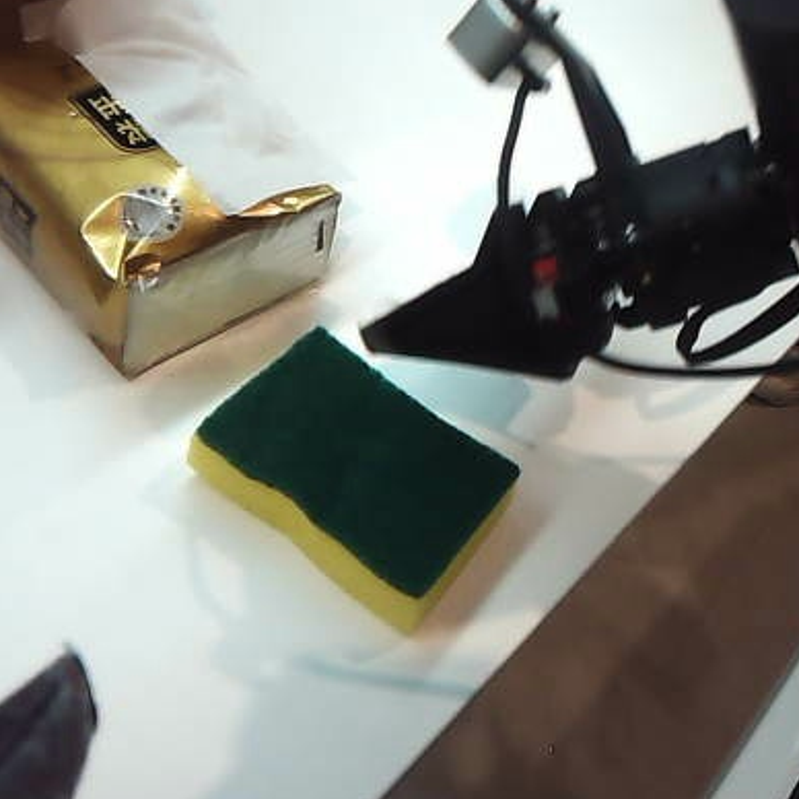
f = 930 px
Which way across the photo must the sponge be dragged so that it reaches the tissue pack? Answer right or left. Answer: left
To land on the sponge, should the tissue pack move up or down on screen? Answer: down
